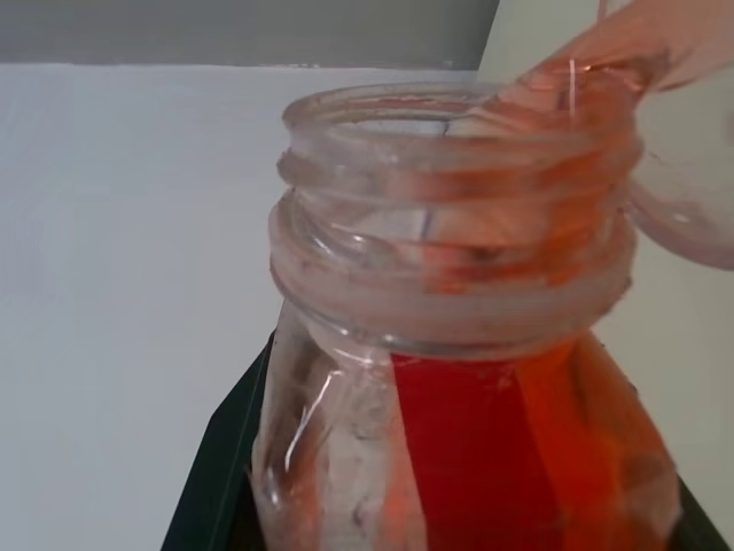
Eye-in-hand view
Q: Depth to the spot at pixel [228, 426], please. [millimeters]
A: approximately 68 millimeters
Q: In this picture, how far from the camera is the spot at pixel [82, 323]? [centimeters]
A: approximately 45.9 centimeters
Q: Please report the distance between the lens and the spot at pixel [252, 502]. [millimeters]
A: approximately 63 millimeters
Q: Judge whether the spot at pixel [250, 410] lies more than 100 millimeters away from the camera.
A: no
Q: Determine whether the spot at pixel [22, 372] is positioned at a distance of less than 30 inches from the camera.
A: yes
